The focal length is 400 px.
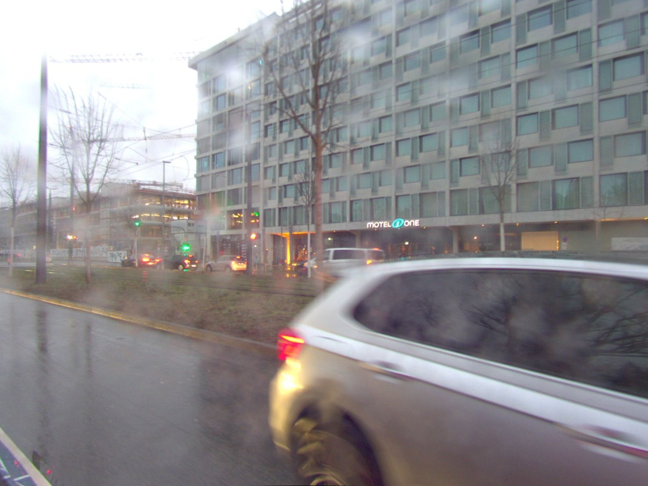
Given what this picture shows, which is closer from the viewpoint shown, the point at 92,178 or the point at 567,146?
the point at 92,178

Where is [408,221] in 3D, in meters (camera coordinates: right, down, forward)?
(8.41, -2.12, 40.88)

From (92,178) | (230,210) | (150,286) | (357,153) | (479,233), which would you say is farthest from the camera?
(230,210)

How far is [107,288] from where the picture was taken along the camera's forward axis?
15028mm

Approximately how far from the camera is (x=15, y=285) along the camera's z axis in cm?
1666

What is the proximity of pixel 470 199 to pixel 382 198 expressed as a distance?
9.21 meters

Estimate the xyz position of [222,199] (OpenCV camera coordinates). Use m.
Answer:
(-16.12, -6.69, 63.91)

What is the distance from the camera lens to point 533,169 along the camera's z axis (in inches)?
1337

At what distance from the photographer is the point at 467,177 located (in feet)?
123

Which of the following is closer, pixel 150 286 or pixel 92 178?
pixel 92 178

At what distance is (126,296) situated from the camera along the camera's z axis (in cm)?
1228

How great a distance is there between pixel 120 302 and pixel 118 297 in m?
1.55

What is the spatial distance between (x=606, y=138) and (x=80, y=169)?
114ft

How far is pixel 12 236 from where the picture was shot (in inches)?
775

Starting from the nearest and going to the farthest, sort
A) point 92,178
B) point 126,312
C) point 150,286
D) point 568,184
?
point 126,312
point 92,178
point 150,286
point 568,184

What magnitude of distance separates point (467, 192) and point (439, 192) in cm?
261

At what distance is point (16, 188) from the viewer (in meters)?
19.8

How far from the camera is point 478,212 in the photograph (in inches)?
1448

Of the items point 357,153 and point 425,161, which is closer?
point 357,153

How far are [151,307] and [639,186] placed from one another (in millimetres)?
33833

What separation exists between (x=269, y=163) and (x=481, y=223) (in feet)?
95.5

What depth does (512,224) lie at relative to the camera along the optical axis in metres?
36.0

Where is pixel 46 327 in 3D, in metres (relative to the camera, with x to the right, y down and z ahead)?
(-5.48, 1.61, 7.79)
